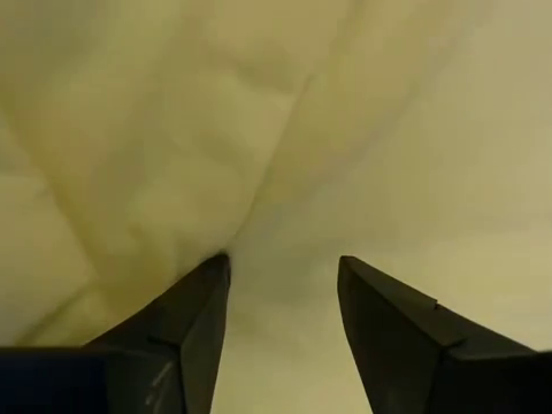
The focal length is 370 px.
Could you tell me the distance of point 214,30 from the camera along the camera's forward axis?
0.084 metres

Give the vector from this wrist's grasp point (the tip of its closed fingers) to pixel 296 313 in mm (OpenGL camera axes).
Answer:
(3, -20, -29)

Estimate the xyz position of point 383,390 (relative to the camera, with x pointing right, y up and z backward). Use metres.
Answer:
(0.023, -0.040, -0.081)

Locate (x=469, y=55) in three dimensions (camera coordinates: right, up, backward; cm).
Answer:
(5.5, 4.3, -10.9)

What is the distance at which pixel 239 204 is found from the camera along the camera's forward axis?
113mm

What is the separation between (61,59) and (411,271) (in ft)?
0.432

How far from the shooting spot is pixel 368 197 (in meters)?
0.127

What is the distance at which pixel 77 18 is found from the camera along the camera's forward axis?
75mm

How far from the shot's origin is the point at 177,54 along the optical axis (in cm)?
8.5

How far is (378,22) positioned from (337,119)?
2.7 cm

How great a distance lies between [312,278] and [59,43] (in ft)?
0.337

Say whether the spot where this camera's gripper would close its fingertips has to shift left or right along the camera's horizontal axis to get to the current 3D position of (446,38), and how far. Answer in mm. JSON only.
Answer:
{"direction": "right", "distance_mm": 43}

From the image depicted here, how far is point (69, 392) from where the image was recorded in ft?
0.113

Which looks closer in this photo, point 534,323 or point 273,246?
point 273,246

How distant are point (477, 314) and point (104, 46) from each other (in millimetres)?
172

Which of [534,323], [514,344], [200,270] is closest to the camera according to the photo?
[514,344]

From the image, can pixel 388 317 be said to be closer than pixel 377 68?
Yes

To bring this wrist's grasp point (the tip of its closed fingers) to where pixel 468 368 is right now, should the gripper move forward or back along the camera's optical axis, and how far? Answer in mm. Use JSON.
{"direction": "back", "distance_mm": 55}

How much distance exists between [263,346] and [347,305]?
0.178ft

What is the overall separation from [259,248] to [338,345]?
0.059 m

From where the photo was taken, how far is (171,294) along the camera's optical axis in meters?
0.076

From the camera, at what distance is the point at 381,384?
0.082m

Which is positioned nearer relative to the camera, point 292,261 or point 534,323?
point 292,261

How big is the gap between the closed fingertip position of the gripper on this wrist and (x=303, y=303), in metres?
0.032

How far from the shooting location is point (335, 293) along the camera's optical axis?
141 mm

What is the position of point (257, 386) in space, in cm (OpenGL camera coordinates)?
(-0.8, -7.2, -14.8)

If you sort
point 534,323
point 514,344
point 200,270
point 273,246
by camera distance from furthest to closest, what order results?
1. point 534,323
2. point 273,246
3. point 200,270
4. point 514,344
